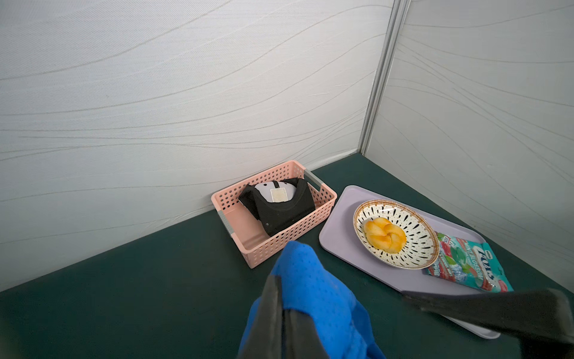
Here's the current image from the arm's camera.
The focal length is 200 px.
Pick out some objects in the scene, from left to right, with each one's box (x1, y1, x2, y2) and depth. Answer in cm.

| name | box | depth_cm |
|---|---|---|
| pink plastic basket | [211, 160, 337, 268] | 54.5 |
| black bag | [239, 178, 315, 236] | 52.9 |
| light purple tray | [319, 185, 500, 339] | 54.0 |
| patterned bowl | [353, 200, 440, 269] | 50.0 |
| green snack bag | [424, 233, 513, 292] | 45.6 |

